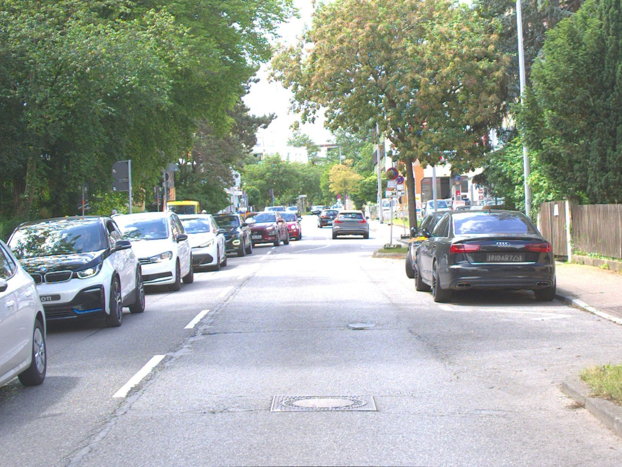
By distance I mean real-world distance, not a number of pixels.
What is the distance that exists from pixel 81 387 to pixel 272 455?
422cm

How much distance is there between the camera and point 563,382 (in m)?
11.5

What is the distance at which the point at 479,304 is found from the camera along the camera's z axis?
2098cm

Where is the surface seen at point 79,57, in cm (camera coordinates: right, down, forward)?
(-704, -532, 4059)

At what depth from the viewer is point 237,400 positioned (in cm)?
1068

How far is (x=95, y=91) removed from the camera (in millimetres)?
41473

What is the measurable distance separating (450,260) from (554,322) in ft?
11.7

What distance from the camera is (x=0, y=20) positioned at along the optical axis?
4018 cm

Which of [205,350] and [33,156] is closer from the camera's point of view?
[205,350]

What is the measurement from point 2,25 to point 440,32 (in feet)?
46.9

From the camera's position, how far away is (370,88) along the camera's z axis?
39448 mm

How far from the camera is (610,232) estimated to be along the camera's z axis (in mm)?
27569

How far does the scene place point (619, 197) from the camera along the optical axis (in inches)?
1135

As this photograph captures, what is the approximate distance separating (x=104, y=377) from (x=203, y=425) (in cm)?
335

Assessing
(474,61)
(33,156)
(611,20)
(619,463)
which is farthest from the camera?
(33,156)

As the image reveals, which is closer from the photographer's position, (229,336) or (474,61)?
(229,336)

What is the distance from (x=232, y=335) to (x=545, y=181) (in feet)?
64.2

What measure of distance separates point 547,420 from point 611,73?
20.7 m

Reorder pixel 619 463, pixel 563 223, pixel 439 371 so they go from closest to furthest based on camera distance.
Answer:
pixel 619 463 → pixel 439 371 → pixel 563 223

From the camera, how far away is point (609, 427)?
29.4ft

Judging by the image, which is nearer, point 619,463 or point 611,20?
point 619,463

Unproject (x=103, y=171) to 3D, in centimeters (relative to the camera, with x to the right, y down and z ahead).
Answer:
(-804, -238, 5161)

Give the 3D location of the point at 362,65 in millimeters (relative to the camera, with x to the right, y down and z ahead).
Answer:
(1485, -4851, 38728)
